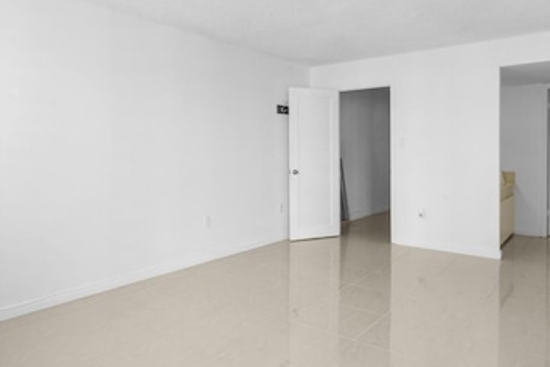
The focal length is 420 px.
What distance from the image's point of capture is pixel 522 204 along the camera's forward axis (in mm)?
6177

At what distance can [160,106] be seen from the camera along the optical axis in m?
4.01

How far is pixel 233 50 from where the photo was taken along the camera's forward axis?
4.81m

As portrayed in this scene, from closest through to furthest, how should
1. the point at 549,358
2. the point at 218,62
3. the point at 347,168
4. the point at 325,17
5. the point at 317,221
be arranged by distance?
the point at 549,358, the point at 325,17, the point at 218,62, the point at 317,221, the point at 347,168

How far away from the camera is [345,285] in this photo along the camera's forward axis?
12.7 ft

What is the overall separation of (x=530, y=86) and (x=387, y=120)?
2535 millimetres

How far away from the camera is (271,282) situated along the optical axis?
3.96m

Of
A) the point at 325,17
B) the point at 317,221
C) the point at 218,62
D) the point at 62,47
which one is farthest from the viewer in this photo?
the point at 317,221

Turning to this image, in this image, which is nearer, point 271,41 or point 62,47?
point 62,47

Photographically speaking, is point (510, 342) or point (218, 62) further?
point (218, 62)

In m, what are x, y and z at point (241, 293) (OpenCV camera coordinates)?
(-0.30, 0.92, 3.67)

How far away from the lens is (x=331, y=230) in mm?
5895

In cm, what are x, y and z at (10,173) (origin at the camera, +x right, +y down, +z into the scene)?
(-195, -8, 298)

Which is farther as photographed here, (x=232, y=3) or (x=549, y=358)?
(x=232, y=3)

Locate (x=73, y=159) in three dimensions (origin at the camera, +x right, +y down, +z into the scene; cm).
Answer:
(-167, -21, 336)

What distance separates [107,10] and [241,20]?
1210mm

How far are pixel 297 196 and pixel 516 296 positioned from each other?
2.69m

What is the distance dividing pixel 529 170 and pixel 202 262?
476 centimetres

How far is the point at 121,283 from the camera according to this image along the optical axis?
3.77 meters

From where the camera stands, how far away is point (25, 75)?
301 centimetres

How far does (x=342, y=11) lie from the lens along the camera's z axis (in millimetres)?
3621

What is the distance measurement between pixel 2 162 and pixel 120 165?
3.16ft

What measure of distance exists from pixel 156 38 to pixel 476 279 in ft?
12.4
